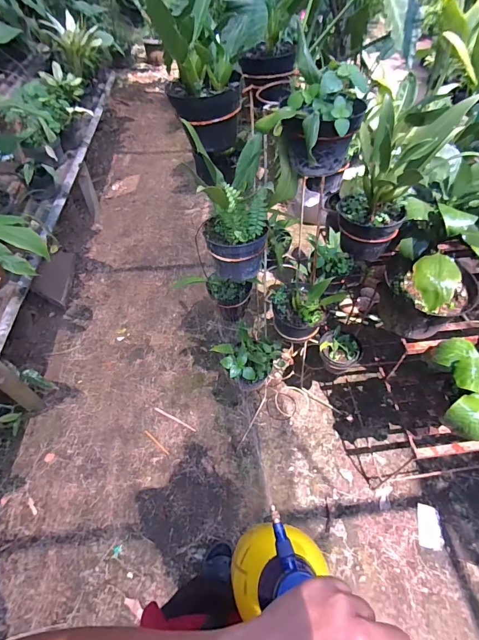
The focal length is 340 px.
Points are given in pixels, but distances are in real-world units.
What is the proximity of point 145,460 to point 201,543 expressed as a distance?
1.328 feet

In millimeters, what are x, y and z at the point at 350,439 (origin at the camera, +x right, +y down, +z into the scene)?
(490, 528, 1511)

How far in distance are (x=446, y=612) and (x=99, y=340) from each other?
1877 millimetres

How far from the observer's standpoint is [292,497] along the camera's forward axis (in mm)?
1380

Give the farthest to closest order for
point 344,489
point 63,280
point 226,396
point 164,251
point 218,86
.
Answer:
point 164,251 → point 63,280 → point 226,396 → point 344,489 → point 218,86

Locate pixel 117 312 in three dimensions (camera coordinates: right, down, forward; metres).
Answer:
(-0.727, -0.048, 2.050)

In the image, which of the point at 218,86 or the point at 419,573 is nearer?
the point at 218,86

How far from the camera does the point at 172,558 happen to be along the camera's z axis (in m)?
1.29

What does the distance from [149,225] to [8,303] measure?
1309 millimetres

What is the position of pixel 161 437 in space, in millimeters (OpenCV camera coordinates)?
(-354, 531, 1574)

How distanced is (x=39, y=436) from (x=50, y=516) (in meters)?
0.35

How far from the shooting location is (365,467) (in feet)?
4.72

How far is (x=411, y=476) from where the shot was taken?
1426 mm

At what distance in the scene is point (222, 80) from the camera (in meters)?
0.66

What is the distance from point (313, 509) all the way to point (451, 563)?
1.696ft

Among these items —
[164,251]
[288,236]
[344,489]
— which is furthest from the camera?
[164,251]

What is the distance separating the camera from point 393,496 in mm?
1382

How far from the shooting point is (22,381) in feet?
5.03

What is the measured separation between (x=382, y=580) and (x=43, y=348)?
1.91m

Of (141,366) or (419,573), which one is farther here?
(141,366)

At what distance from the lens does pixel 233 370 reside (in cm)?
109.4

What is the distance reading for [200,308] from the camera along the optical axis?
2001 mm
